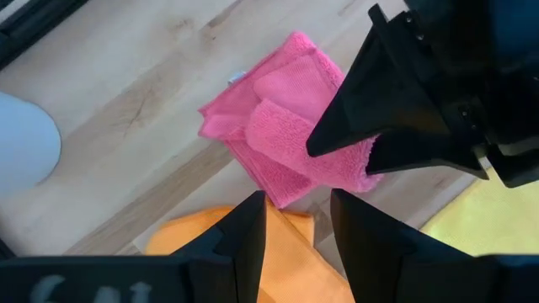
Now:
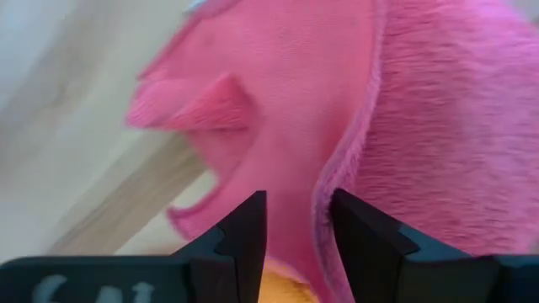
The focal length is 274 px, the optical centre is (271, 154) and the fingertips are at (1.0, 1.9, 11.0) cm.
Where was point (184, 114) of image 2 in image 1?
[233, 131]
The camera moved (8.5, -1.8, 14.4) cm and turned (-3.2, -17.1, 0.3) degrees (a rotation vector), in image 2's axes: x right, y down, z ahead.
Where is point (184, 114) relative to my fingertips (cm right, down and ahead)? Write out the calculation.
Same point in image 1: (233, 131)
Lens distortion: small
With the camera's turn undone = (233, 131) rotated by (3.2, 17.1, -0.3) degrees = (315, 115)
Shift in x = 315 - 184 = 131 px
Pixels from centre = 315 - 271 = 44 px
Depth = (focal length × move right - pixels from centre × move ahead) / shift = (274 × 8.5 - 44 × 14.4) / 131 = (2329 - 633.6) / 131 = 1695.4 / 131 = 12.9 cm
Right of the camera = (x - centre x) × depth / focal length = (184 - 271) × 12.9 / 274 = -4.1 cm
Down from the camera = (y - centre y) × depth / focal length = (114 - 154) × 12.9 / 274 = -1.9 cm
Offset = (right, down, depth) - fingertips = (-4.1, -1.9, 12.9) - (1.0, 1.9, 11.0) = (-5.1, -3.8, 1.9) cm
Is that point where the fingertips would close? no
